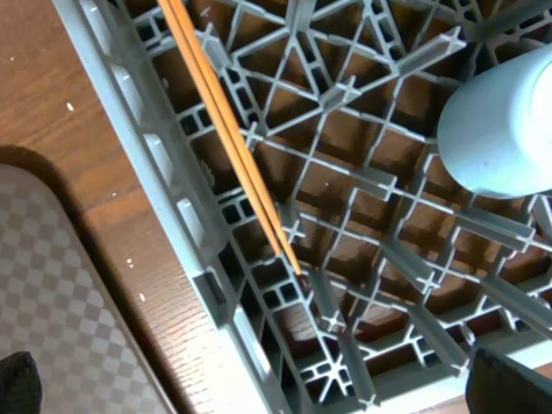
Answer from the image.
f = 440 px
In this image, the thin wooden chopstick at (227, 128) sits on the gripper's left.
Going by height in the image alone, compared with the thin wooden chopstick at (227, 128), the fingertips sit lower.
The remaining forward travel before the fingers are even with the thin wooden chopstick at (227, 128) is 0.213 meters.
